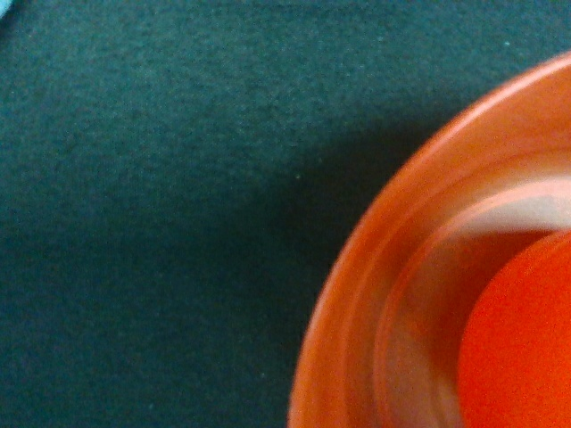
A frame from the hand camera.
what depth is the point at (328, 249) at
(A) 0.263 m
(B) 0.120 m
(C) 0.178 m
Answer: (B)
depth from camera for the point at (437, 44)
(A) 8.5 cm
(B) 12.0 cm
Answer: (B)
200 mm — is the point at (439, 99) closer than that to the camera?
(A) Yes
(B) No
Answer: (A)
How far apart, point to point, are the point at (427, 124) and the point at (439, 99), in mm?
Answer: 6 mm
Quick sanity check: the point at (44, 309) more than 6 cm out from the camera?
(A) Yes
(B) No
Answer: (A)
